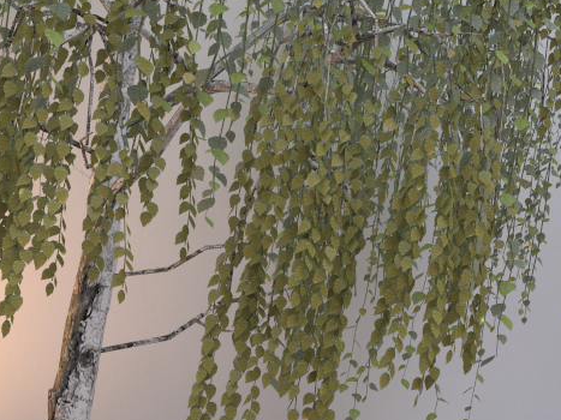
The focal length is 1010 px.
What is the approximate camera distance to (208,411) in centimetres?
165

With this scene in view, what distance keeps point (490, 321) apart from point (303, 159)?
6.02 ft

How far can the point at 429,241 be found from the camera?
3.17 meters

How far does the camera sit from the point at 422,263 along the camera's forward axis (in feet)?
10.4

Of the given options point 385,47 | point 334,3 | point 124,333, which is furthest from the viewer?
point 124,333

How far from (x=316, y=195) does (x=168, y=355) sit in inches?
65.5

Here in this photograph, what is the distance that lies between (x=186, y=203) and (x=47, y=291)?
0.25 metres

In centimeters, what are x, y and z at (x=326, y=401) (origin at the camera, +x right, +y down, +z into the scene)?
(7, 29, 154)

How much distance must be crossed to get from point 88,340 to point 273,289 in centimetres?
93

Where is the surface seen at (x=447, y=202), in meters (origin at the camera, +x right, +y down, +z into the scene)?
(0.23, -0.01, 1.45)

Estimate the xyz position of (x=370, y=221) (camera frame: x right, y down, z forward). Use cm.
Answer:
(27, 3, 313)

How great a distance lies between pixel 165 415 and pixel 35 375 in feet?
1.20

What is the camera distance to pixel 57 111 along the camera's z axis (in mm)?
1576

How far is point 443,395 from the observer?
10.4 ft

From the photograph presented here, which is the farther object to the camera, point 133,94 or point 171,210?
point 171,210

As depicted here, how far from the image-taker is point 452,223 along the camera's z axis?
1.53 meters

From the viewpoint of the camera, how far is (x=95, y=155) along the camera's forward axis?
1.61 meters

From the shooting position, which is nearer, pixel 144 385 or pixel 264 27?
pixel 264 27

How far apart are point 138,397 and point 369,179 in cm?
147

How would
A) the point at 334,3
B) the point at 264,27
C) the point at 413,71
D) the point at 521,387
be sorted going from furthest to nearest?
the point at 521,387 > the point at 264,27 > the point at 413,71 > the point at 334,3

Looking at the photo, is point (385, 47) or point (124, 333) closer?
point (385, 47)

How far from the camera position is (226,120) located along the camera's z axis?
307 centimetres

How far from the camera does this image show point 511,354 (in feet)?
10.5
